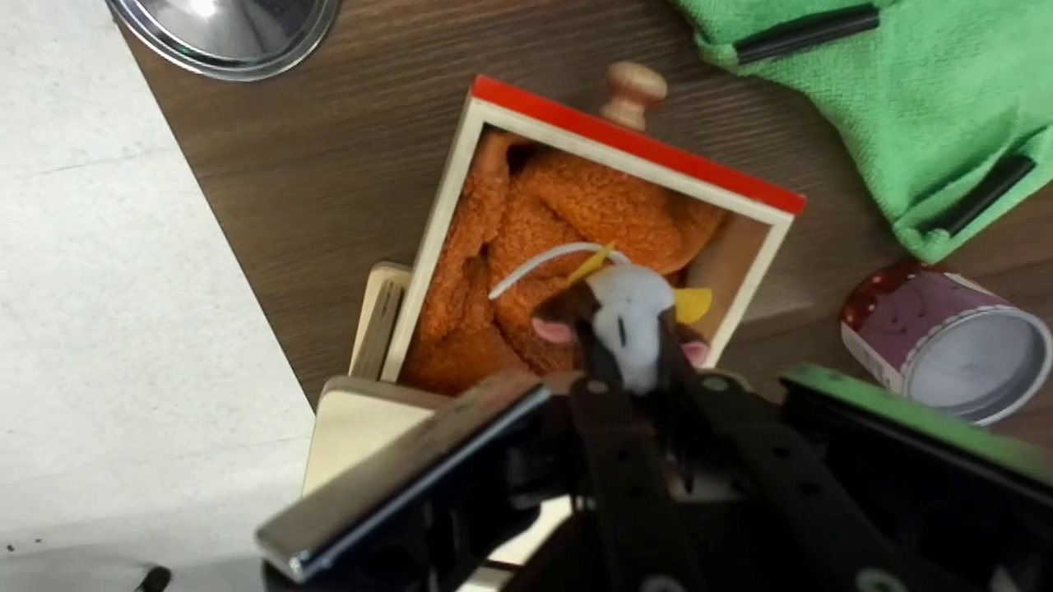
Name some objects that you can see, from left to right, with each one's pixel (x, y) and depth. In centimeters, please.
1. metal lid: [234, 40], 25.7 cm
2. orange cloth: [503, 218], 21.7 cm
3. wooden drawer box: [759, 215], 19.7 cm
4. green cloth: [924, 102], 26.1 cm
5. purple tin can: [932, 335], 26.6 cm
6. metal lid: [982, 367], 28.0 cm

